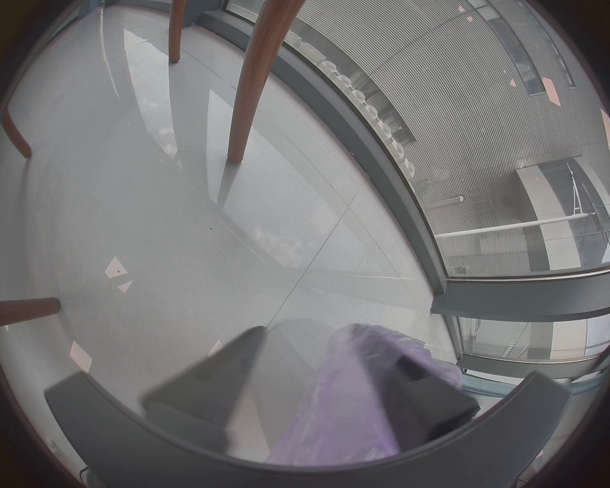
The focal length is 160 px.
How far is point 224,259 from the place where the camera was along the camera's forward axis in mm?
243

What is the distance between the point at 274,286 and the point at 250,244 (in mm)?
82

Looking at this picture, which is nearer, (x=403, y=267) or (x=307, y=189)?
(x=307, y=189)

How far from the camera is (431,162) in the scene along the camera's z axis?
365 mm

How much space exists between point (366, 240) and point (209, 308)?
0.371 metres

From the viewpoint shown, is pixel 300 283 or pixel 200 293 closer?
pixel 200 293

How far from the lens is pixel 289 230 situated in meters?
0.303

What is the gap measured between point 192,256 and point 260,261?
11.0cm

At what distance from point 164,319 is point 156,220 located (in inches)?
5.90

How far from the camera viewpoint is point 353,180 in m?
0.403

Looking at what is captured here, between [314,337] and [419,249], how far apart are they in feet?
1.580

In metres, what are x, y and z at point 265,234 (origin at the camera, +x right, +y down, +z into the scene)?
(-0.068, -0.018, 0.279)

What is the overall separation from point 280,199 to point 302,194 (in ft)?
0.170

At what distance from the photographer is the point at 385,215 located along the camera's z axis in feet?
1.508

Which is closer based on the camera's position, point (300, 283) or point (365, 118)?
point (300, 283)

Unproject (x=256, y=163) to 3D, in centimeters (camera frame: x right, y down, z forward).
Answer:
(-8.8, -15.0, 27.9)

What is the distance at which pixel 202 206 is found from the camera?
230 mm

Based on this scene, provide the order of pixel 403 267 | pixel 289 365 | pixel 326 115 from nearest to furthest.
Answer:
pixel 289 365, pixel 326 115, pixel 403 267

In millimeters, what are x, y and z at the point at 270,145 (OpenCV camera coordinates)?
(-68, -198, 294)

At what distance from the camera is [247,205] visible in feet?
0.877

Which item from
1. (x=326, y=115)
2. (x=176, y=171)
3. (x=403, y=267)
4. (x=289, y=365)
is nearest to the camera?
(x=176, y=171)

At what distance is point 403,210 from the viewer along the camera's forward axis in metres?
0.452

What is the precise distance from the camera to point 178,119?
20.6 centimetres
